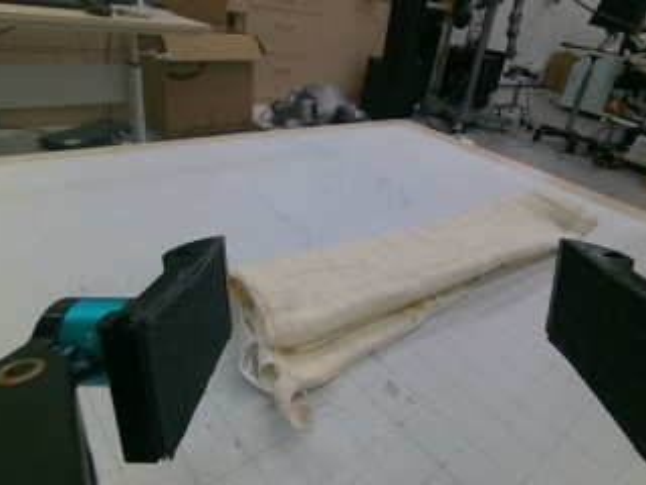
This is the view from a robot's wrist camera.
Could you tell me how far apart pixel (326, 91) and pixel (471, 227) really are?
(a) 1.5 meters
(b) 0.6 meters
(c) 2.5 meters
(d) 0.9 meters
(c)
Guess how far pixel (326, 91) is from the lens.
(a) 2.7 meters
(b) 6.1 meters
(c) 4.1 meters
(a)
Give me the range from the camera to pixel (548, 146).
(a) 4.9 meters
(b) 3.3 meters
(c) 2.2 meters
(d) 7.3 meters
(b)
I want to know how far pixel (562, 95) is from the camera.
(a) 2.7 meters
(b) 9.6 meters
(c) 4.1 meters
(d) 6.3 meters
(c)
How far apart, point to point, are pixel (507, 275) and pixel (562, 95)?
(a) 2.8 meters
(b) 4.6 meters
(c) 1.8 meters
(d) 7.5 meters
(b)
